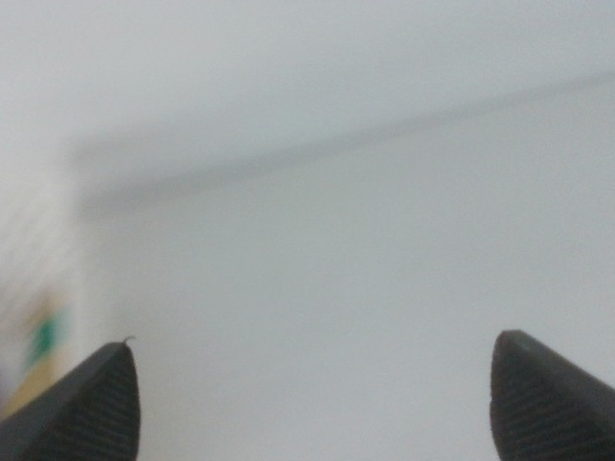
Q: distance camera point (399, 62)
(in centimetres) Round it.
A: 48
Q: distance camera point (190, 22)
(in centimetres) Round it.
A: 39
Q: distance camera point (386, 392)
(in centimetres) Round it.
A: 41
Q: distance camera point (467, 363)
(in centimetres) Round it.
A: 42
Q: distance camera point (613, 231)
(in centimetres) Round it.
A: 47
Q: distance camera point (518, 179)
(in centimetres) Round it.
A: 50
Q: Estimate the camera's range to point (524, 211). (in centimetres) Round it.
A: 48
